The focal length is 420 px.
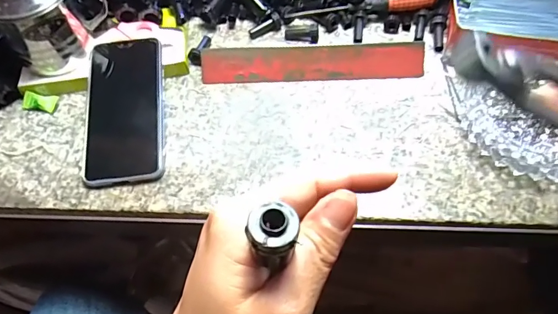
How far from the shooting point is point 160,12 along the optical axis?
0.476 m

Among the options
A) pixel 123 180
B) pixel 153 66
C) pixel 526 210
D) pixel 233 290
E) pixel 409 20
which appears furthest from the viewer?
pixel 409 20

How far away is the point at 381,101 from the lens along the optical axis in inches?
16.56

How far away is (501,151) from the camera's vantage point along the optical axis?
358 mm

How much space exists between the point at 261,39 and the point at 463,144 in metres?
0.250

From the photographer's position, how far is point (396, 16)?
0.471 meters

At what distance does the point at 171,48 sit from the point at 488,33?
1.052 ft

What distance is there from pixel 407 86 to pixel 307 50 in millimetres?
110

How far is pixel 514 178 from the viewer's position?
1.201ft

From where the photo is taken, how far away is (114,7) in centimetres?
46.4

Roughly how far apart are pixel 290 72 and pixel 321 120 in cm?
6.5

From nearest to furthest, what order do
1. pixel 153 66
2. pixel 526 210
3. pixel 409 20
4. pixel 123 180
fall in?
pixel 526 210 < pixel 123 180 < pixel 153 66 < pixel 409 20

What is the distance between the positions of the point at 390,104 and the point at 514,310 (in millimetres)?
828

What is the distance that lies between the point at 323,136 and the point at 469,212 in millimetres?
146

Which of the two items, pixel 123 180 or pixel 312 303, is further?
pixel 123 180

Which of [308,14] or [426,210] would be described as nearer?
[426,210]

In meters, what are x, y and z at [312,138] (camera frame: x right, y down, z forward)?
(0.033, -0.018, 0.404)

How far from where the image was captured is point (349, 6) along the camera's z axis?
1.551 feet

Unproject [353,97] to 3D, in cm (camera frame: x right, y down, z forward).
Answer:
(7.7, -6.1, 42.7)

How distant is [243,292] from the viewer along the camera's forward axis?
15.9cm

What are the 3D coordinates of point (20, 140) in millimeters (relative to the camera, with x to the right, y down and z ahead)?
(-264, -17, 426)

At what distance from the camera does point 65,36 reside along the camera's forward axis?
421 mm

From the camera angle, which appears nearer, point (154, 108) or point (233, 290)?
point (233, 290)
